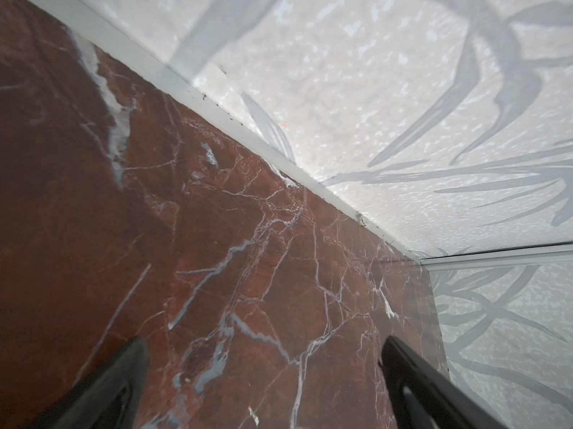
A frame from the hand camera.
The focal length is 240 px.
- Between the surface at column 410, row 386 and the surface at column 260, row 366, how much farther out is the latter (centimeters)?
- 6.4 centimetres.
- The surface at column 38, row 200 is how far from the surface at column 9, row 310 (centimeters)?
- 3.4 centimetres.
- Less than 20 centimetres between the lens and the surface at column 38, row 200? Write 1 for yes and 0 for no.
- 1
- How far back from the lens is the surface at column 197, row 323 (centimeters)?
- 11.6 centimetres.
- Say which is more distant from the camera: the surface at column 9, row 310 or the surface at column 515, row 16.
- The surface at column 515, row 16.
- Check whether the distance from the camera to the surface at column 259, row 232 is below 9 centimetres. Write 1 for yes and 0 for no.
- 0
